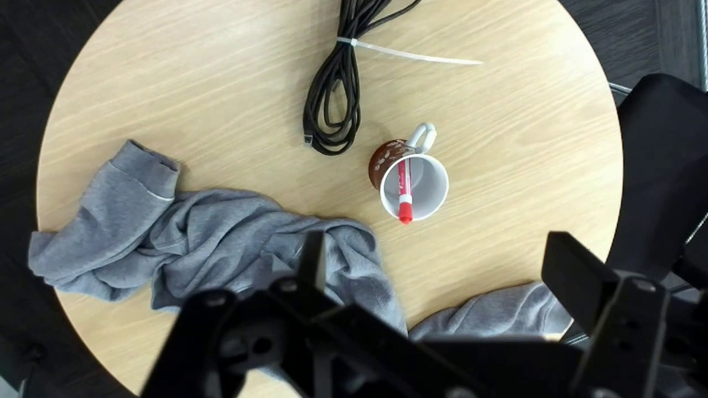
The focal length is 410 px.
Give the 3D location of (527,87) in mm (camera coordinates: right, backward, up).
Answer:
(250, -597, 166)

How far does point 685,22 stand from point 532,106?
1.210 meters

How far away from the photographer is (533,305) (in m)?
0.712

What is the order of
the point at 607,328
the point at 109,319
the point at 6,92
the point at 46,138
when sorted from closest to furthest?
the point at 607,328 → the point at 46,138 → the point at 109,319 → the point at 6,92

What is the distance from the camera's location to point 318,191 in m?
0.602

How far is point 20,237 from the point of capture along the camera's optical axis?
127.2 centimetres

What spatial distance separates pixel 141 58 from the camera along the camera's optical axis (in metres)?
0.504

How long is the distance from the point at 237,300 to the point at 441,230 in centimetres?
58.2

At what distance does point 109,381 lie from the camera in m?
1.509

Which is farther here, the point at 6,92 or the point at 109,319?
the point at 6,92

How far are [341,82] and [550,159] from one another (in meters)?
0.358

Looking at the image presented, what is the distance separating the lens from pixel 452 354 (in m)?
0.091

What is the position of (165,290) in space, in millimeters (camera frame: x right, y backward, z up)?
(-267, -565, -126)

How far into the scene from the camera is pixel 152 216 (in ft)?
1.723

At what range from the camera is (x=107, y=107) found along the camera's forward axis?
51.6cm

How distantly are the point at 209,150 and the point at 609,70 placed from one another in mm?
1396

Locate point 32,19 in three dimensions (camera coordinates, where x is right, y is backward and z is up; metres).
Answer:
(-0.853, -1.068, 0.474)

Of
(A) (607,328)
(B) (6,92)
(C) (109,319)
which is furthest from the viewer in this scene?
(B) (6,92)

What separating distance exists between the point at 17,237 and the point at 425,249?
4.319 ft

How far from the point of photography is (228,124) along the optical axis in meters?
0.548

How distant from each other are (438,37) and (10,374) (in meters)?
1.729

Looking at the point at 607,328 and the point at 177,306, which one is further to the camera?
the point at 177,306

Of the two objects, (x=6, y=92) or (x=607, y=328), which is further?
(x=6, y=92)
